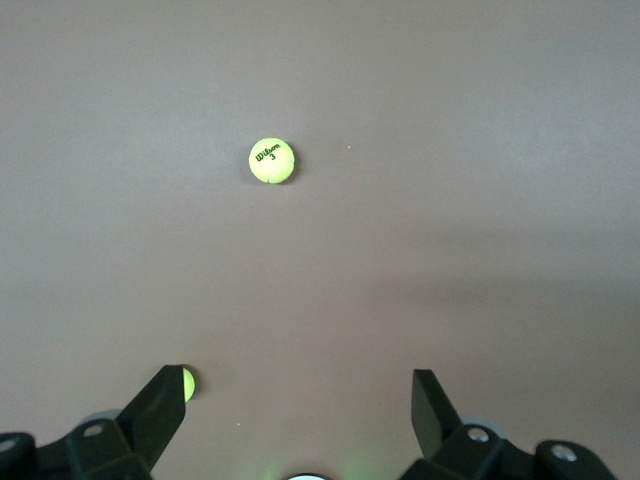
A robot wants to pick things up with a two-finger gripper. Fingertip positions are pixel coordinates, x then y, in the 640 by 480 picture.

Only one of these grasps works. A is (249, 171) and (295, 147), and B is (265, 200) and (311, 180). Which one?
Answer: A

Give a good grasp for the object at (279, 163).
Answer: [[264, 188], [281, 133]]

